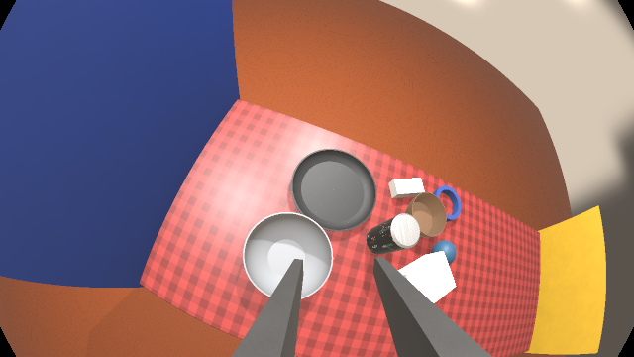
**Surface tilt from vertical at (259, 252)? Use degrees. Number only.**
50

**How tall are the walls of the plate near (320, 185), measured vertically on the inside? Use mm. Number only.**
20

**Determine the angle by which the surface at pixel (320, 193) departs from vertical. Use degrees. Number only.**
90

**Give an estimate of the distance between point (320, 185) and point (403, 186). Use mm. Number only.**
206

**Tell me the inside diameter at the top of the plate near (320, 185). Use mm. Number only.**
193

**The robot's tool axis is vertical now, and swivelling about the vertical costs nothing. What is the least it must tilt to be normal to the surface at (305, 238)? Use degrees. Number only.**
39

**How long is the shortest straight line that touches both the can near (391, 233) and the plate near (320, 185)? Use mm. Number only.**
24

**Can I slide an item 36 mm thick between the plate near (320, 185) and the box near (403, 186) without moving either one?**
yes

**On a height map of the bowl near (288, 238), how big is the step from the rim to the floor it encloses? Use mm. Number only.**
61

